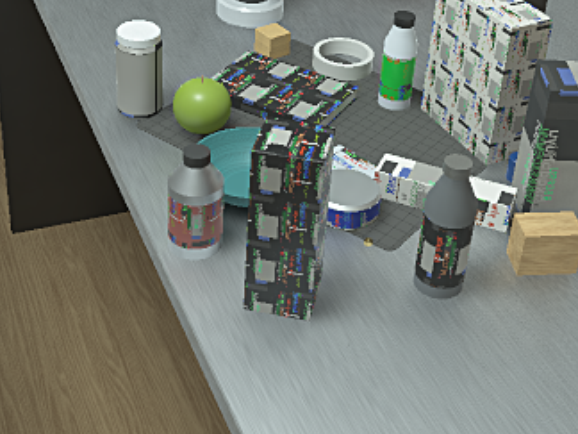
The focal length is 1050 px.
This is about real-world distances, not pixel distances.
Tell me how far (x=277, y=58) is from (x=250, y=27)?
0.103m

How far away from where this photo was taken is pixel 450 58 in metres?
1.391

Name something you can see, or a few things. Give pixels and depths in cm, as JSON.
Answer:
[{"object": "box", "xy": [418, 179], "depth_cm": 127.9}, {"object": "jar", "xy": [140, 70], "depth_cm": 137.2}, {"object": "book", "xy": [284, 90], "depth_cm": 147.2}, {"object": "cube", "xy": [272, 41], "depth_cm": 155.9}]

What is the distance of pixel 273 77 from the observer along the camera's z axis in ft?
4.916

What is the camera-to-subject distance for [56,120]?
2517 millimetres

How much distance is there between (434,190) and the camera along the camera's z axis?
3.640 feet

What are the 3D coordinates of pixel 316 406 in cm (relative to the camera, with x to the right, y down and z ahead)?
(2.7, 18.1, 103.6)

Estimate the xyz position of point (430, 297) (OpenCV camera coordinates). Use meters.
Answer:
(0.157, 0.088, 1.169)

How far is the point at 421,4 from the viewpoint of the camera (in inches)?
69.77

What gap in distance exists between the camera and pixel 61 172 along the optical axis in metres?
2.610

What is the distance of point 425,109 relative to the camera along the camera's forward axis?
147.9cm

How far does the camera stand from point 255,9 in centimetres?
164.0

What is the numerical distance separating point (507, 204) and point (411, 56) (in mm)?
293
